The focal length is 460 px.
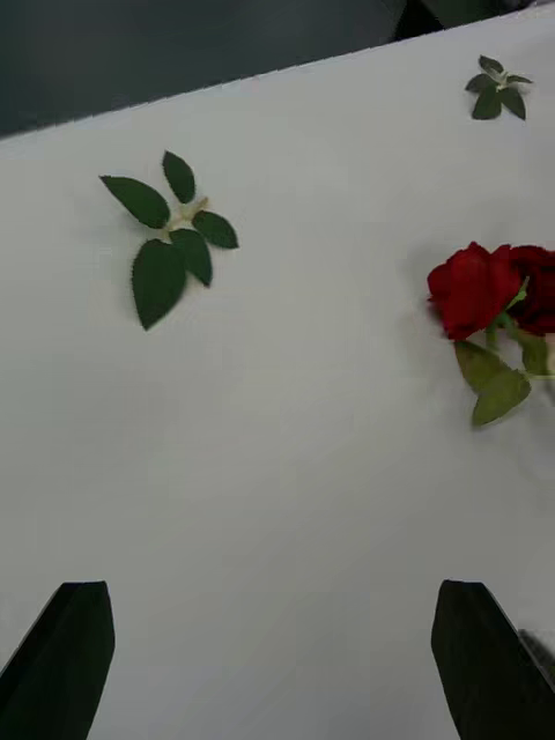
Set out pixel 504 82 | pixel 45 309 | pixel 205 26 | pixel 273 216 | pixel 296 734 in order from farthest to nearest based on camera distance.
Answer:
pixel 205 26
pixel 504 82
pixel 273 216
pixel 45 309
pixel 296 734

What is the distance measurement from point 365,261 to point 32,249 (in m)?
0.289

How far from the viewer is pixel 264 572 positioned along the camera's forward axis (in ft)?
0.981

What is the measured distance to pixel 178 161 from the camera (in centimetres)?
42.1

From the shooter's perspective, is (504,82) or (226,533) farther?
(504,82)

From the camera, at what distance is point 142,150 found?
0.417m

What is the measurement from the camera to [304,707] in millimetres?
274

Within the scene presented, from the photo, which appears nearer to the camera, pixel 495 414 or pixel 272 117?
pixel 495 414

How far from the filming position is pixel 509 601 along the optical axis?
0.338 m

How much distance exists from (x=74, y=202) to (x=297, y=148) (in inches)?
9.32

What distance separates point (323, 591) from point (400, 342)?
0.219 m

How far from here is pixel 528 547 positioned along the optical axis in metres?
0.361

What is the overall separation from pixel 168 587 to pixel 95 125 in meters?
0.398

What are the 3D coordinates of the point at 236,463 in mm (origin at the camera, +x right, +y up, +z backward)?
(-27, -66, -324)

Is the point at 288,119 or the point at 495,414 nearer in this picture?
the point at 495,414

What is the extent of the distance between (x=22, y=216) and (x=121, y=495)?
234 millimetres

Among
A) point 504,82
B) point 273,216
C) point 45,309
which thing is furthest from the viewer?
point 504,82

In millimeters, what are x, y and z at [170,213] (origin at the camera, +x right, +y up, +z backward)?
(-89, 133, -384)

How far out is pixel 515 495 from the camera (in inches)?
14.86

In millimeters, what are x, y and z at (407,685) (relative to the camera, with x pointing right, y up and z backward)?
(87, -208, -295)

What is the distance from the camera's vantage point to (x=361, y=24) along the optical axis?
2131mm

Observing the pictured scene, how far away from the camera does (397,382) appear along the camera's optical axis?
0.391m

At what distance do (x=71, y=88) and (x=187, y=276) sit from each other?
151.3cm
